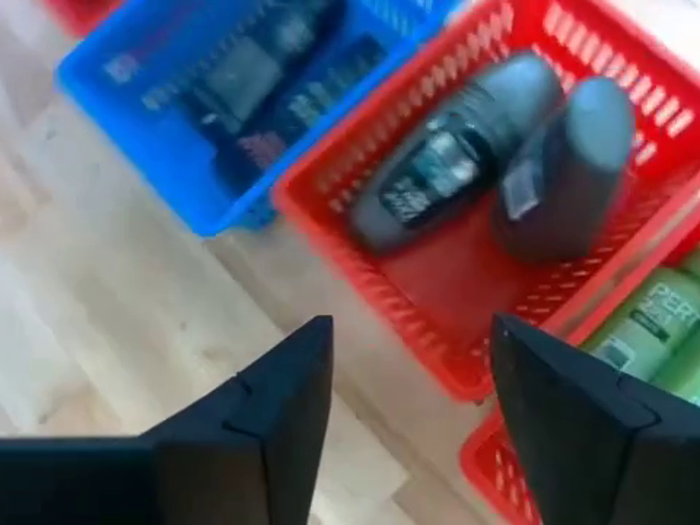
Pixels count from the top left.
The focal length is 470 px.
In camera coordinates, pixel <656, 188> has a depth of 19.6 centimeters.
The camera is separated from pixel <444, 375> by 16.1 centimeters.
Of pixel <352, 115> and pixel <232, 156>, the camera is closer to pixel <352, 115>.
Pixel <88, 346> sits 24.7 centimeters from the camera.
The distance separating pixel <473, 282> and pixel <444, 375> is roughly 7.4 centimeters.
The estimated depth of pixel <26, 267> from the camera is 26.2 centimeters.
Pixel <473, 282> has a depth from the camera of 22.3 centimeters.
